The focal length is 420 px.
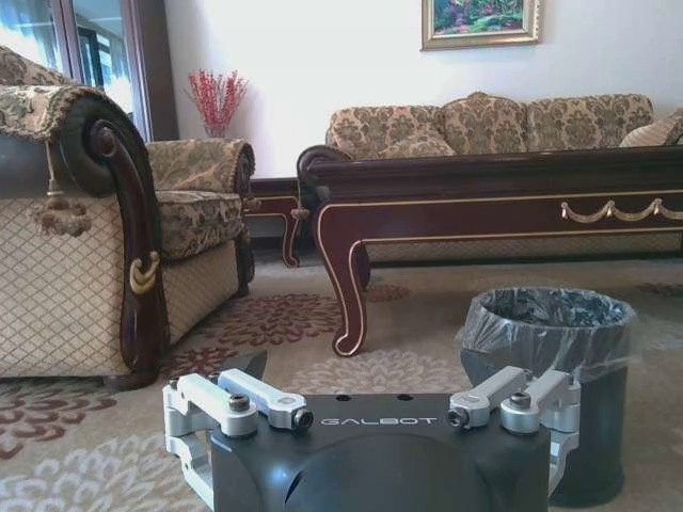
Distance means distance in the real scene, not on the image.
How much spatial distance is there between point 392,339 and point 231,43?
2663 mm

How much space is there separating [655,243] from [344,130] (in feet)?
6.10

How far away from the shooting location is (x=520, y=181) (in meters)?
1.02

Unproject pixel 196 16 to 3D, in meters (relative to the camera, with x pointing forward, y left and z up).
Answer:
(2.952, 1.037, 1.741)

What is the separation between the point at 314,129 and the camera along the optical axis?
305.3cm

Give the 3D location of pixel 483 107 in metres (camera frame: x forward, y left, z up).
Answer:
(2.698, -0.907, 0.999)

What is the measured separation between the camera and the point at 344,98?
3.00m

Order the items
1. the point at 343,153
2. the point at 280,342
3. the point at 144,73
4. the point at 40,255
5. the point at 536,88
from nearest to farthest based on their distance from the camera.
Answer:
the point at 40,255 → the point at 280,342 → the point at 343,153 → the point at 144,73 → the point at 536,88

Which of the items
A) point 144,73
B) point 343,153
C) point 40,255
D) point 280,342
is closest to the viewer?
point 40,255

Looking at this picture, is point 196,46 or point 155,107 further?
point 196,46

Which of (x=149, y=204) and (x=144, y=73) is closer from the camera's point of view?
(x=149, y=204)

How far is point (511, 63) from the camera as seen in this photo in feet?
9.46

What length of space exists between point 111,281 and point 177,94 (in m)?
2.59

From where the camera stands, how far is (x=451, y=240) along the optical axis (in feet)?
3.50

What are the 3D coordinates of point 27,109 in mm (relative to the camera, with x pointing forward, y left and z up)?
(724, 549, 266)

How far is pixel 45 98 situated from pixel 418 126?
226.6 cm

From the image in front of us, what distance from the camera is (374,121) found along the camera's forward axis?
106.89 inches

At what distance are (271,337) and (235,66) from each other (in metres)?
2.43

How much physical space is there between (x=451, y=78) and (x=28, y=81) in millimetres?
2465

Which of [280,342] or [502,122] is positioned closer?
[280,342]

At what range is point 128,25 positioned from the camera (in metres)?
2.59

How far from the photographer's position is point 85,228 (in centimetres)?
75.8

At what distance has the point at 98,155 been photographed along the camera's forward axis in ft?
2.74
